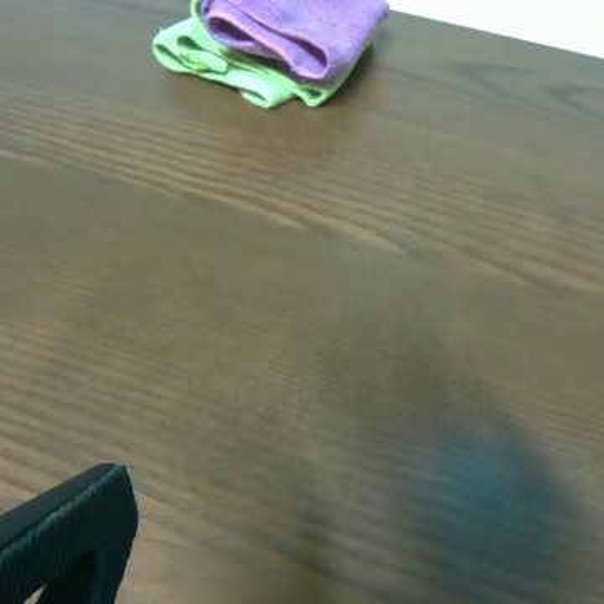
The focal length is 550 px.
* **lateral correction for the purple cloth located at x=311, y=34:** left
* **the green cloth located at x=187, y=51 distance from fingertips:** 40 centimetres
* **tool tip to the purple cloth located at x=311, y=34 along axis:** 34 centimetres
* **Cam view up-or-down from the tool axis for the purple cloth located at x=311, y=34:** up
